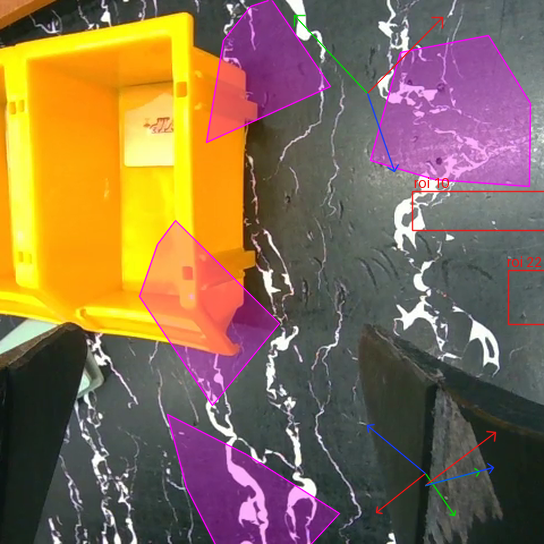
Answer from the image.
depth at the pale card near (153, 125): 0.330 m
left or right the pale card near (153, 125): left
